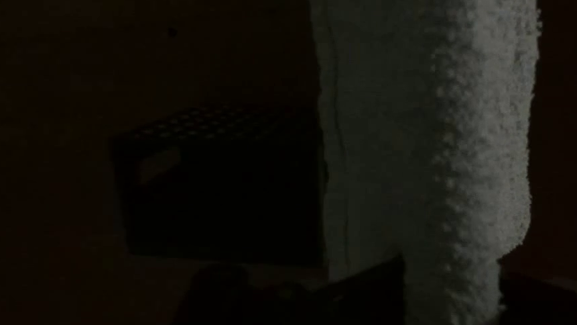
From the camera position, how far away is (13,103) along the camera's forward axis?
48.5 cm

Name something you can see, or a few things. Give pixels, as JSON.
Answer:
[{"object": "box", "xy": [221, 125]}]

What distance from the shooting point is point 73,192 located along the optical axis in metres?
0.498

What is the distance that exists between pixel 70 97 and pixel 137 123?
0.066m

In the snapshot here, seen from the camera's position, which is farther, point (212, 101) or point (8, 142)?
point (8, 142)

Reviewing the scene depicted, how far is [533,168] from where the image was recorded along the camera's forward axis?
1.254ft

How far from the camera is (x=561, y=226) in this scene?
38.9cm

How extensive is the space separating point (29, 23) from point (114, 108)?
100 mm

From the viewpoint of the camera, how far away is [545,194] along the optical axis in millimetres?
385

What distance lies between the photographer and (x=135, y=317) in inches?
20.75

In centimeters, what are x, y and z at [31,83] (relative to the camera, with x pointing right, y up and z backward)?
(-23.2, 7.1, -47.4)

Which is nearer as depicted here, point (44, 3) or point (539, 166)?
point (539, 166)

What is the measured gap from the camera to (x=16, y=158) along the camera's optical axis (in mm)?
503

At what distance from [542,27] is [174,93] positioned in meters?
0.300

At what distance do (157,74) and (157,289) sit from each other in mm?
217

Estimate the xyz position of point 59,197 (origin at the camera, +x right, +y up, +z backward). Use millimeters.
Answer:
(-224, -35, -504)

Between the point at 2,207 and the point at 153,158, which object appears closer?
the point at 153,158

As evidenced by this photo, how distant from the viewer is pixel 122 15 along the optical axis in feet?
1.420
